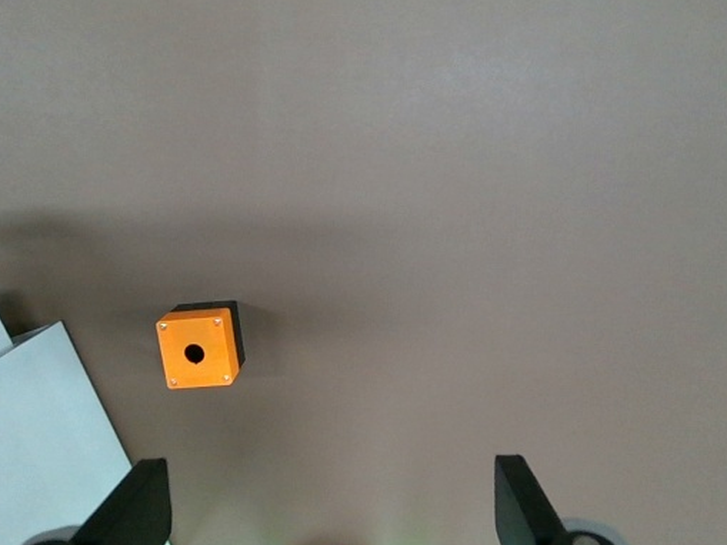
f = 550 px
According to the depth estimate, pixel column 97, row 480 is 62.7 centimeters from the camera.
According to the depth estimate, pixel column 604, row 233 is 60.9 centimeters from the camera.
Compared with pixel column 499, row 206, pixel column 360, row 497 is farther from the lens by 9.9 centimeters.
